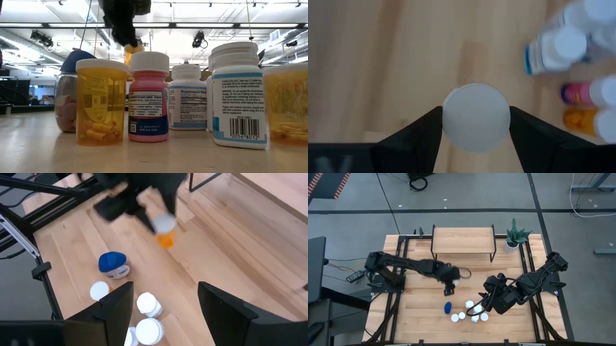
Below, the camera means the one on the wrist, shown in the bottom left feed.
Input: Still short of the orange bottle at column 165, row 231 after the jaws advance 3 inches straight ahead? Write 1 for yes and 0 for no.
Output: 1
